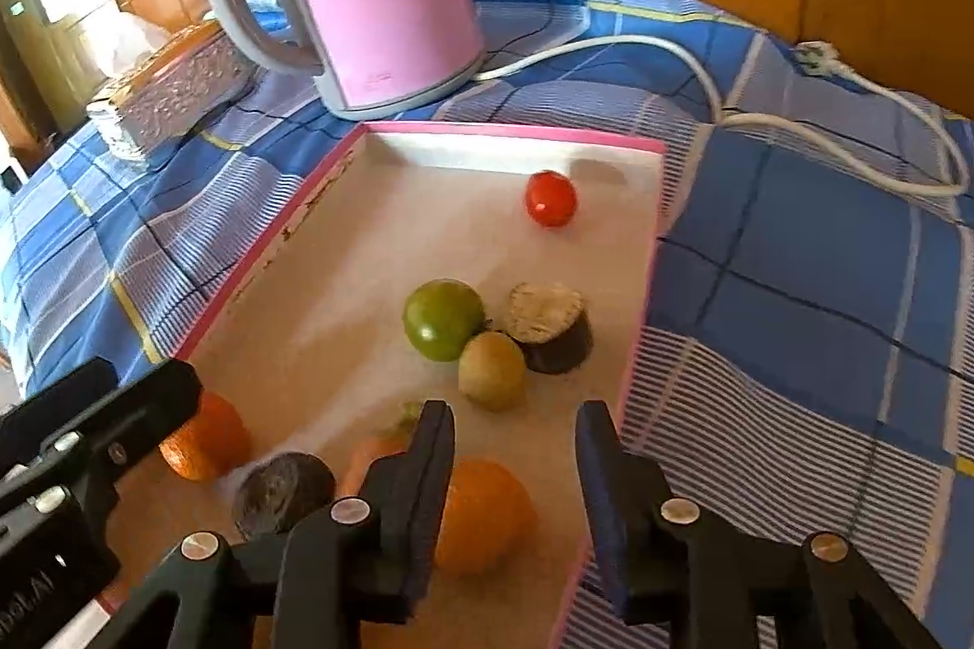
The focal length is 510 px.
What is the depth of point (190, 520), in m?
0.166
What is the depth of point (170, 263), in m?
0.297
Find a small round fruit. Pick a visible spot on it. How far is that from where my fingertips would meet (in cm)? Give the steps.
Where the fingertips would meet: pixel (518, 419), depth: about 12.9 cm
Small round fruit: pixel (444, 312), depth: about 19.2 cm
Forward = object depth - fingertip depth = 19.2 - 12.9 = 6.3 cm
Right of the fingertips: about -2.8 cm
Down from the fingertips: about -2.4 cm
Distance = sqrt(forward^2 + right^2 + down^2) = sqrt(6.3^2 + (-2.8)^2 + (-2.4)^2) = 7.3 cm
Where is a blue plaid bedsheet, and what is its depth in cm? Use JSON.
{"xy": [943, 382], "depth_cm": 16.8}
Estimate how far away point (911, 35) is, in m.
0.282
